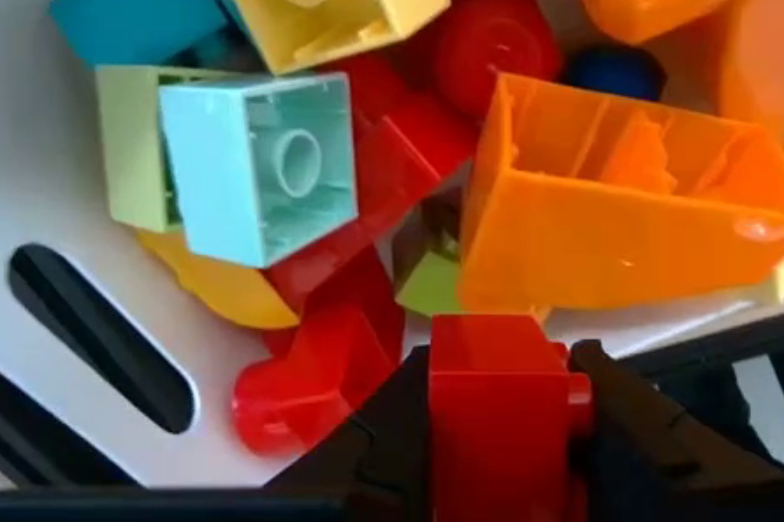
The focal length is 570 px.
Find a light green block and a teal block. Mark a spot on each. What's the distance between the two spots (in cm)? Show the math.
Light green block: pixel (137, 173), depth ≈ 11.2 cm
Teal block: pixel (254, 129), depth ≈ 10.0 cm
Difference across the image ≈ 2.8 cm
Depth difference = 11.2 - 10.0 = 1.2 cm
Distance = sqrt(difference across the image^2 + depth difference^2) = sqrt(2.8^2 + 1.2^2) = 3.0 cm
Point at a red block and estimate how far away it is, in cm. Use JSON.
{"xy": [505, 419], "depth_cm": 7.8}
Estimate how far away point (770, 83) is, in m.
0.11
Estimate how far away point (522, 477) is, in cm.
7.9
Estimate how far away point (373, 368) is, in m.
0.16
